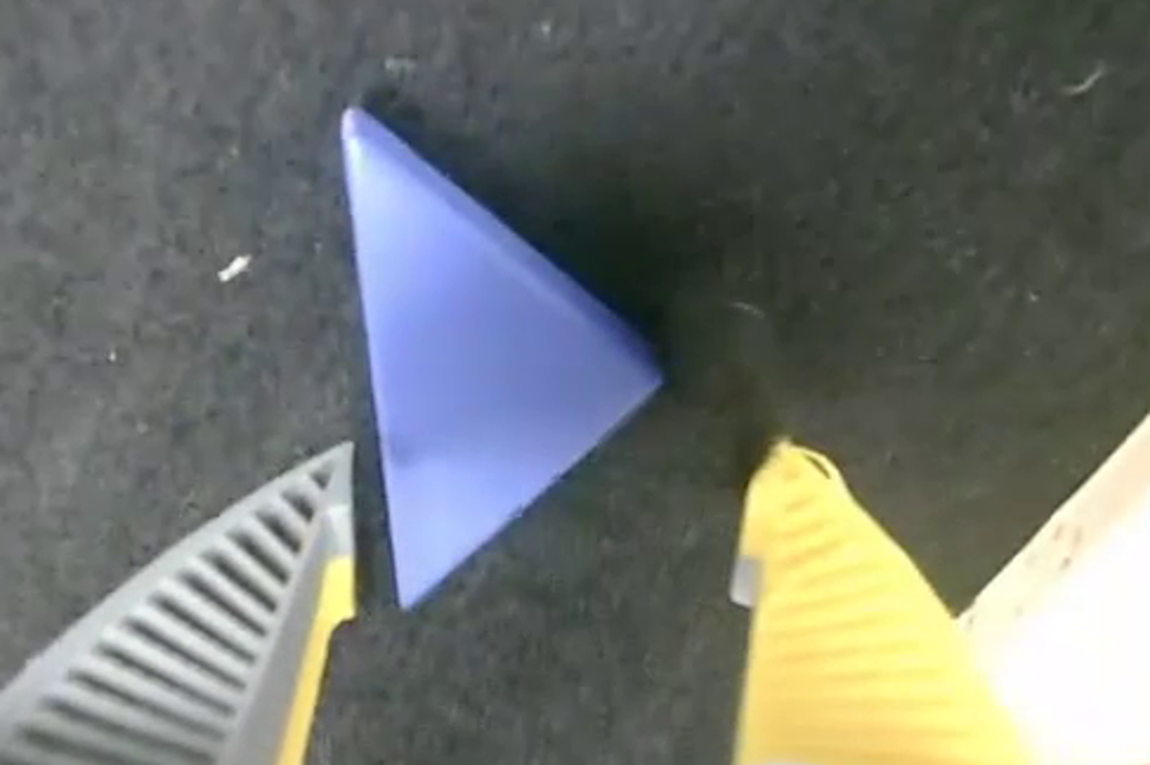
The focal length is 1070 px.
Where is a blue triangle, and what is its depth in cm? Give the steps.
Position in the image: (482, 364)
Endpoints: (368, 360), (633, 328)
Size in the image = √((633 − 368)² + (360 − 328)²) = 267 px
Physical size ≈ 3.2 cm
Distance from the camera = focal length × physical size / size in the image = 1070 × 3.2 / 267 = 12.8 cm
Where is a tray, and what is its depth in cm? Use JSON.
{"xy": [1108, 544], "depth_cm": 14.1}
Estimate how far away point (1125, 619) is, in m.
0.147
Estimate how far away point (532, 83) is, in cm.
11.1
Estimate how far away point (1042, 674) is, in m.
0.152
